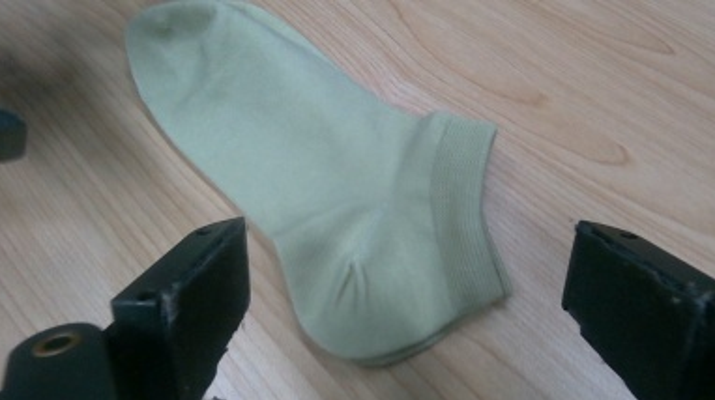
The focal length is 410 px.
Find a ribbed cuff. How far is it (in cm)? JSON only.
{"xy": [478, 281], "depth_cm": 14.6}
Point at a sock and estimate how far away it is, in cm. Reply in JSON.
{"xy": [350, 176], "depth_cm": 16.9}
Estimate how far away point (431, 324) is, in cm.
14.3
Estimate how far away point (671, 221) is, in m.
0.15
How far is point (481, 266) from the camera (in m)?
0.15
